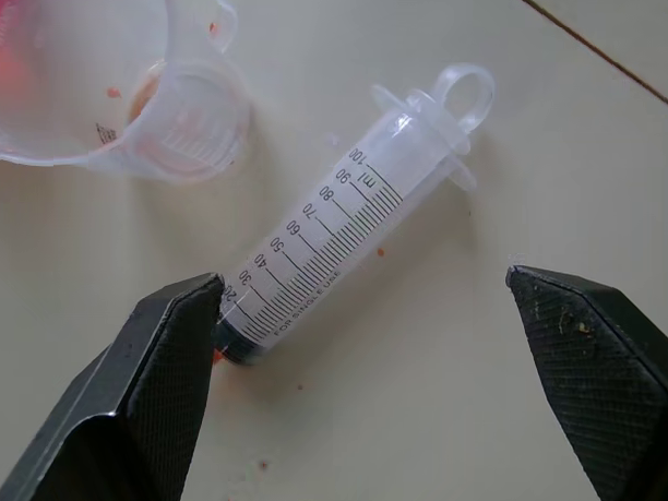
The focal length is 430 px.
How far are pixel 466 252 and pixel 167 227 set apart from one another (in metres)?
0.145

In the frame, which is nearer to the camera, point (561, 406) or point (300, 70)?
point (561, 406)

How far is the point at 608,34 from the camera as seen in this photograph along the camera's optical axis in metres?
0.189

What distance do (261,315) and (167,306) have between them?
0.117 m

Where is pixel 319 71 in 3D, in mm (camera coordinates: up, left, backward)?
(82, 7, -200)

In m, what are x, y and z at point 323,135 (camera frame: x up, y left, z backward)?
(0.053, 0.005, -0.202)

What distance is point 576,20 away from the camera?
0.190 meters

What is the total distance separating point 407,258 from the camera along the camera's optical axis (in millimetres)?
202

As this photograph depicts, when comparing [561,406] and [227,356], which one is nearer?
[561,406]

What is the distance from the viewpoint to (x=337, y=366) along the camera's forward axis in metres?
0.210

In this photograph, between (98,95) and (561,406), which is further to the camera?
(98,95)

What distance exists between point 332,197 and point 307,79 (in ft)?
0.199

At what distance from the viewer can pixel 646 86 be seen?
0.624ft

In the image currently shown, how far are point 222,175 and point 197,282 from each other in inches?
5.19

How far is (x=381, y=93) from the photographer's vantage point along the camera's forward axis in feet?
0.642

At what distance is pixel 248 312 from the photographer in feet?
0.620

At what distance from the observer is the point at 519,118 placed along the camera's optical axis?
19.1 centimetres

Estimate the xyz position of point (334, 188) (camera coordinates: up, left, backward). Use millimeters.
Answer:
(26, 0, -184)

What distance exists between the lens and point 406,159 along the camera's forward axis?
0.182 metres

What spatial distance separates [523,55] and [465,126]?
40 mm
